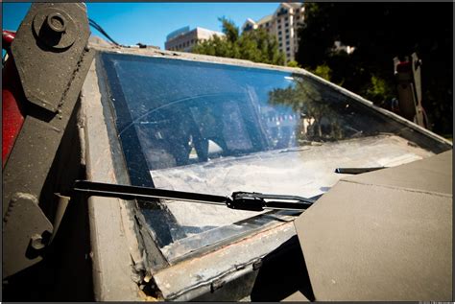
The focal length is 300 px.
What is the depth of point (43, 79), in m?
0.629
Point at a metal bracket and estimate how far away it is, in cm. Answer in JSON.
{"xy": [50, 51], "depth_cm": 63.6}
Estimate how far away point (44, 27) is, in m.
0.627
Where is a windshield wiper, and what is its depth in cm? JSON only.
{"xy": [196, 198], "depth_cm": 66.7}
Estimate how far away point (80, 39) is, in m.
0.665
